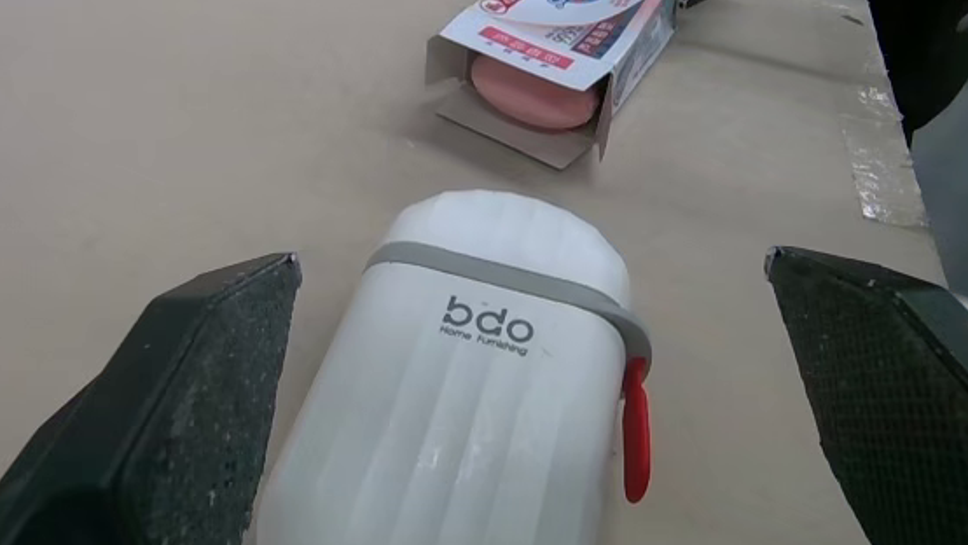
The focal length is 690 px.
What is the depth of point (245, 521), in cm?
8.0
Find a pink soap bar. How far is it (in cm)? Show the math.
Position in the image: (533, 100)
Edge pixels: (472, 80), (593, 116)
Span in pixels = √((593 - 472)² + (116 - 80)²) = 126 px
True span ≈ 4.4 cm
Depth = focal length × true span / span in pixels = 690 × 4.4 / 126 = 24.1 cm
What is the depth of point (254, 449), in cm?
8.2
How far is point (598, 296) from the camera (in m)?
0.155
